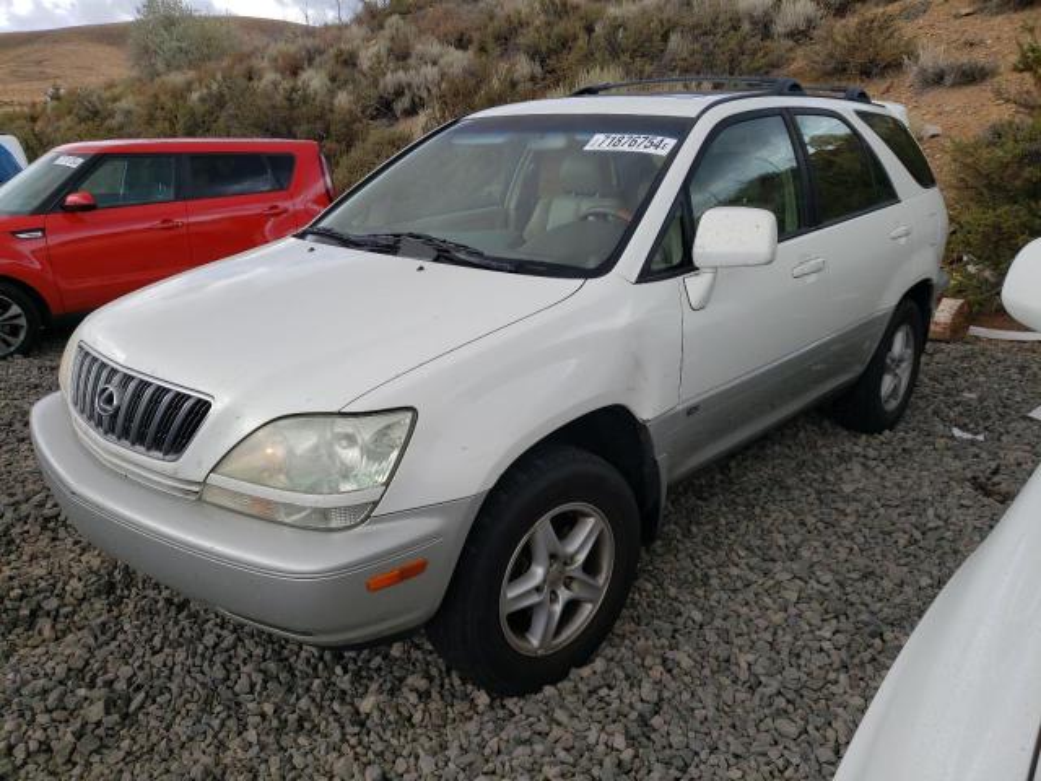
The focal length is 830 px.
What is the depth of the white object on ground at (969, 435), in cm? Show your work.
Opposite edges: (950, 431), (985, 440)
Actual size ≈ 18.8 cm
Size in the image = √((985 − 950)² + (440 − 431)²) = 36 px
Distance from the camera = focal length × actual size / size in the image = 830 × 18.8 / 36 = 433.4 cm
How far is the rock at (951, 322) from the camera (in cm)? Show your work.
Opposite edges: (948, 297), (948, 342)
Actual size ≈ 32.6 cm
Size in the image = 342 − 297 = 45 px
Distance from the camera = focal length × actual size / size in the image = 830 × 32.6 / 45 = 601.3 cm
